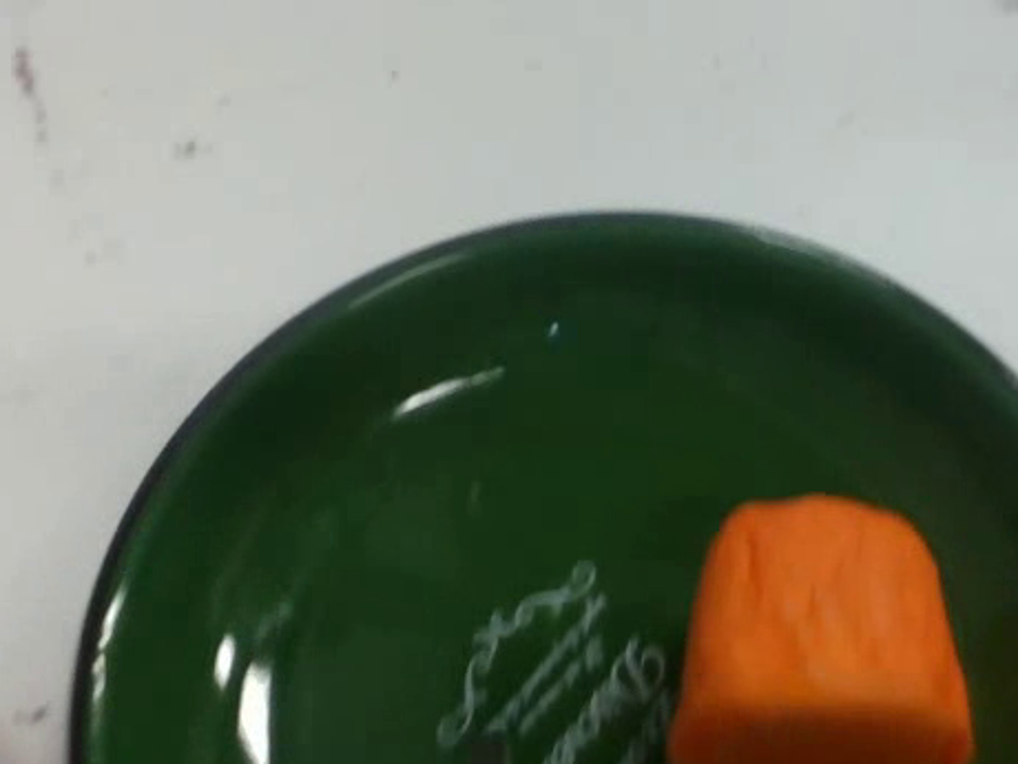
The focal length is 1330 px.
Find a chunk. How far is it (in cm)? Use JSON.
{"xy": [822, 661], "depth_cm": 24.0}
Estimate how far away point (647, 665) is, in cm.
30.2
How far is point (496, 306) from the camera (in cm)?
32.7
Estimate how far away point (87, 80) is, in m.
0.391
